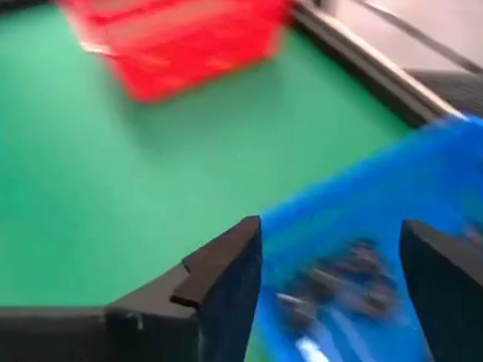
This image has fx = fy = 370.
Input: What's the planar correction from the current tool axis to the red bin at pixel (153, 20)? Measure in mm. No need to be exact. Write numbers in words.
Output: Left: one hundred forty-four millimetres / up: sixty-six millimetres
